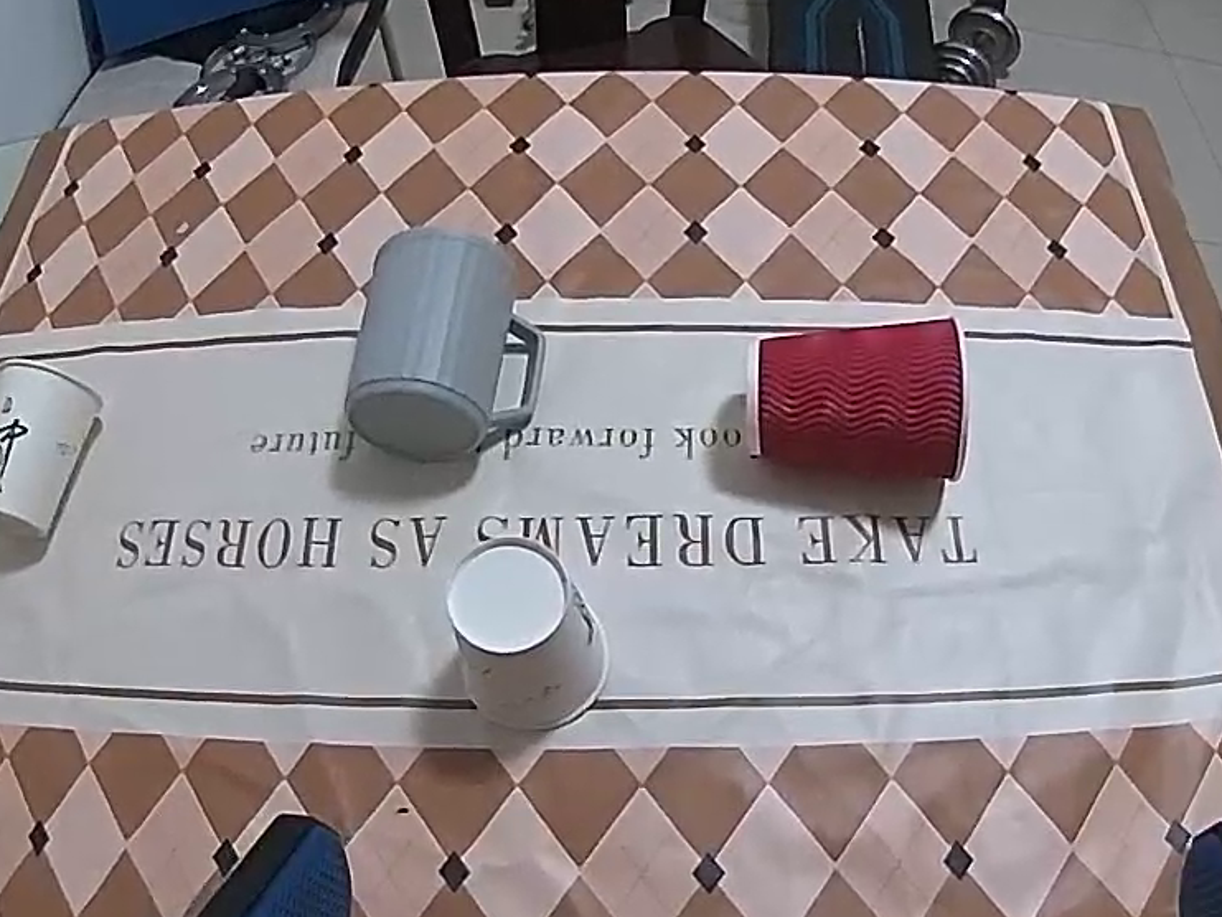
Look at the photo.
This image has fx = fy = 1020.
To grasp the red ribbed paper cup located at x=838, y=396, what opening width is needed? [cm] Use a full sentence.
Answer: The real-world width of the red ribbed paper cup located at x=838, y=396 is close to 7.5 centimeters.
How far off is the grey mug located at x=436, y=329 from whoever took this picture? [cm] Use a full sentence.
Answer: The grey mug located at x=436, y=329 has a depth from the camera of 48.2 centimeters.
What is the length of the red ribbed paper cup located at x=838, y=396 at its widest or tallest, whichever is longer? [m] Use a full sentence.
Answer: The true length of the red ribbed paper cup located at x=838, y=396, not its pixel size, is 0.106 meters.
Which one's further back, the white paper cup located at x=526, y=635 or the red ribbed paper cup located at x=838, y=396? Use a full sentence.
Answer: Comparing the red ribbed paper cup located at x=838, y=396 and the white paper cup located at x=526, y=635, the more distant object is the red ribbed paper cup.
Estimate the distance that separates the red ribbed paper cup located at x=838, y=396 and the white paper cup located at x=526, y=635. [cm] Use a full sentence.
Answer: The 3D distance between the red ribbed paper cup located at x=838, y=396 and the white paper cup located at x=526, y=635 comes to 19.4 centimeters.
